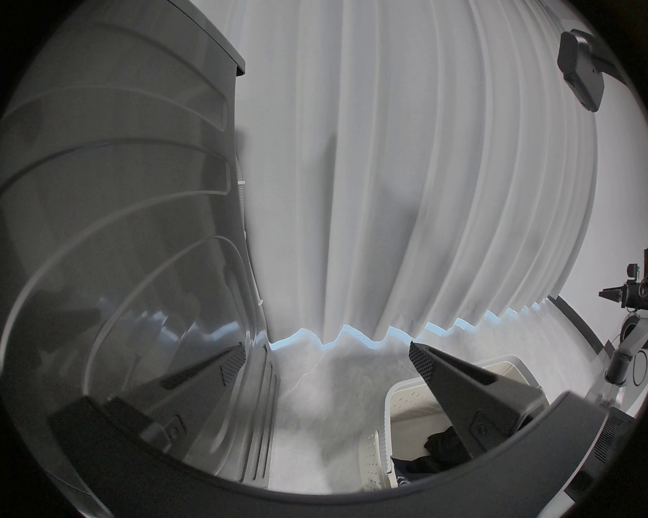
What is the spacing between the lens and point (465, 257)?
57.2 cm

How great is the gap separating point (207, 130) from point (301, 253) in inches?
17.04

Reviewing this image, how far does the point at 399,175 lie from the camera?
418 millimetres

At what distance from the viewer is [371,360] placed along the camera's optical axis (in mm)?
631

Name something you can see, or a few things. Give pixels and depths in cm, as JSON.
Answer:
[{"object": "basket", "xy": [397, 405], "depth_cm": 29.7}]

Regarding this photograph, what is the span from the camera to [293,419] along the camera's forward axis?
42.7cm

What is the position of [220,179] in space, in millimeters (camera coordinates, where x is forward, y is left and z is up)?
(188, 129, 99)

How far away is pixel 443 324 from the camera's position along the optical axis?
713 millimetres

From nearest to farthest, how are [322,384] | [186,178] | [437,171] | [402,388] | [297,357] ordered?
1. [186,178]
2. [402,388]
3. [437,171]
4. [322,384]
5. [297,357]

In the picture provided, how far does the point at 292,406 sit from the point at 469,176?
893mm

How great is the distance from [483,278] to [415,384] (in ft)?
2.113

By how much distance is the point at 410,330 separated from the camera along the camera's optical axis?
2.258 feet

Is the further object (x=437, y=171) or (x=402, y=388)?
(x=437, y=171)

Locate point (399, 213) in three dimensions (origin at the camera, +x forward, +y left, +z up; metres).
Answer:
(0.457, -0.209, 0.126)

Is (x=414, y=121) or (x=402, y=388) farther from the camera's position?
(x=414, y=121)

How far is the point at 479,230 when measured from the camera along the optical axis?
512 mm

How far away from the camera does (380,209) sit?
0.490m

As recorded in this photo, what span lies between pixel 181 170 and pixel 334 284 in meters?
0.480
